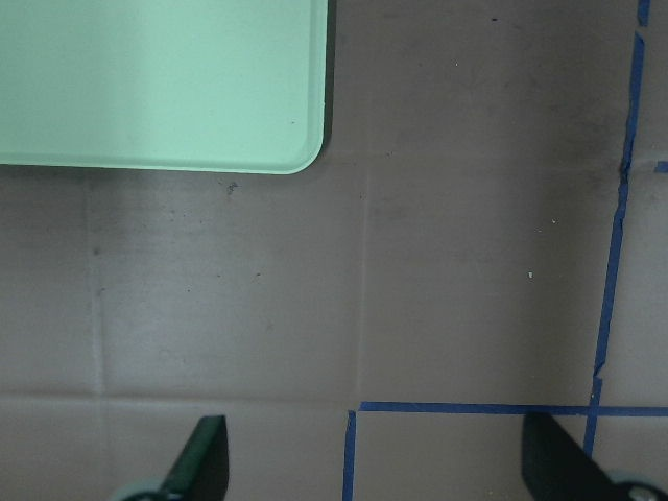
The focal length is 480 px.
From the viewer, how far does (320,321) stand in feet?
1.51

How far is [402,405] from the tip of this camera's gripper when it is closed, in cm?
33.4

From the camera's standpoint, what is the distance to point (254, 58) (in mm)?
415

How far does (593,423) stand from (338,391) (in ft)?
0.84

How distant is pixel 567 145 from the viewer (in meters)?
0.43

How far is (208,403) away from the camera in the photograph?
0.47 metres

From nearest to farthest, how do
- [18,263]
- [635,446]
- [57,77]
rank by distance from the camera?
[57,77]
[18,263]
[635,446]

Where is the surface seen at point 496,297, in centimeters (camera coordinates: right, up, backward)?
(15.2, -4.3, -45.7)

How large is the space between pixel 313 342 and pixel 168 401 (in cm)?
15.4

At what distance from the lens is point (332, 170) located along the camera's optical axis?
43.4 centimetres

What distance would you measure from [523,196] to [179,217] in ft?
1.03

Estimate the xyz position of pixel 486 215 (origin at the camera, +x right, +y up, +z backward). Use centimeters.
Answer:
(13.8, 3.3, -44.3)

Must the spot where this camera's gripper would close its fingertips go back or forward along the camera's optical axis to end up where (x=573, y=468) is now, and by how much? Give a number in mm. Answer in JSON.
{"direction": "back", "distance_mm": 46}

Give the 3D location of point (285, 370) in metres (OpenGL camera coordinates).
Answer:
(-0.048, -0.114, -0.468)

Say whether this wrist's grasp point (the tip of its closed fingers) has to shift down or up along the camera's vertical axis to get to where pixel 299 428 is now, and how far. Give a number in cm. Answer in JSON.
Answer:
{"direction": "down", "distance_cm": 11.7}

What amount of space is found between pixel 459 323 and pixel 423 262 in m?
0.07

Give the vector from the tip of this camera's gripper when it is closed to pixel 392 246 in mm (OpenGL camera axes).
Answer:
(41, 63, -287)

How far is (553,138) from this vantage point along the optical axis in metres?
0.43

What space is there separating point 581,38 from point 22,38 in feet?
1.56

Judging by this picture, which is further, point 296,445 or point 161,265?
point 296,445

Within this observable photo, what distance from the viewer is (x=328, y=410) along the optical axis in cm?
47.7

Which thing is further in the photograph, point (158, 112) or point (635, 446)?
point (635, 446)

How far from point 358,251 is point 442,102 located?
0.15 m

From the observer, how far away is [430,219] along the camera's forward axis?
443 millimetres

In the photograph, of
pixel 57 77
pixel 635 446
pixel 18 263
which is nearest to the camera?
pixel 57 77

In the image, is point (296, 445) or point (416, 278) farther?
point (296, 445)

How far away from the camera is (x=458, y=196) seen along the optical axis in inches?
17.29
